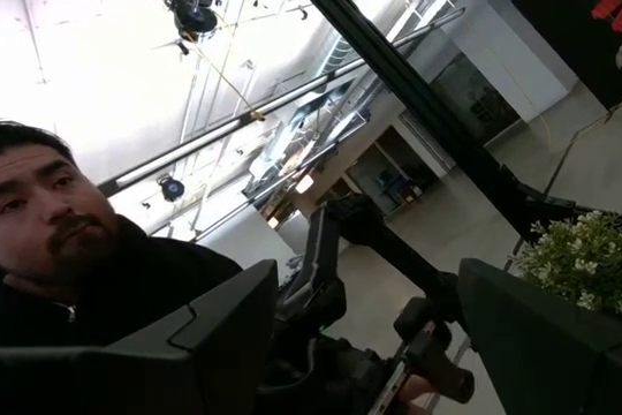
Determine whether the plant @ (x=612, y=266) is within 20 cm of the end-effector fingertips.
no

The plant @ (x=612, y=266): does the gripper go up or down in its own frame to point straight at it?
down

